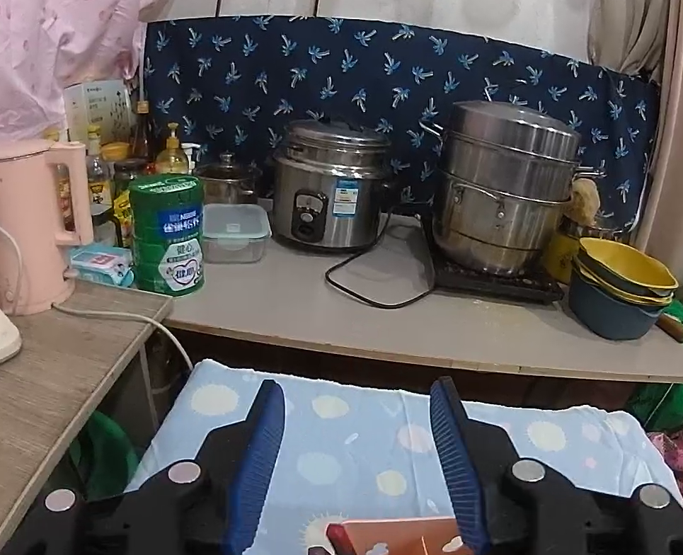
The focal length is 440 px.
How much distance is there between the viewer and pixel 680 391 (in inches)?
29.87

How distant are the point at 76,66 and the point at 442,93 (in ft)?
2.98

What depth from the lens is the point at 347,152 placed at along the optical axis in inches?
33.21

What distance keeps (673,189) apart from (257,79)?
115.6 centimetres

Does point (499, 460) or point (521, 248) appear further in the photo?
point (521, 248)

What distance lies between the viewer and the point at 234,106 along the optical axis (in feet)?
3.57

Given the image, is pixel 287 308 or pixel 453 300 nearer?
pixel 287 308

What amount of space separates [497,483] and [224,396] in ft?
1.65

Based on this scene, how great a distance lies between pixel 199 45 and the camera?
1.01 metres

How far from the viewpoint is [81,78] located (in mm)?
848

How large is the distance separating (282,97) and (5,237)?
2.583ft

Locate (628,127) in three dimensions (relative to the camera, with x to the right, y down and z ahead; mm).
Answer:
(765, -402, 933)

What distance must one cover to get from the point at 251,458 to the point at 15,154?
59.8 cm

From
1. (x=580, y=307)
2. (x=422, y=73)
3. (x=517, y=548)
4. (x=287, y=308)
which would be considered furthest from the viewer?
(x=422, y=73)

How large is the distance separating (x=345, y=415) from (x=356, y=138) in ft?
1.79

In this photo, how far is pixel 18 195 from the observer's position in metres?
0.47

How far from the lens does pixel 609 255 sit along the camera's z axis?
82.6 centimetres

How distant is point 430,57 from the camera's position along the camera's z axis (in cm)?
97.3

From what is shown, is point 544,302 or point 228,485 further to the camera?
point 544,302

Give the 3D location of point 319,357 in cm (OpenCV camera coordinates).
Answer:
(-3.4, 12.5, 67.2)

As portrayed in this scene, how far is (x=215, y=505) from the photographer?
2.82 inches

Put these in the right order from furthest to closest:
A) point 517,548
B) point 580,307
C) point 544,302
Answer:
point 544,302, point 580,307, point 517,548

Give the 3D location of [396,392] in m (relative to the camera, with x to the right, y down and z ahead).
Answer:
(0.077, 0.161, 0.592)
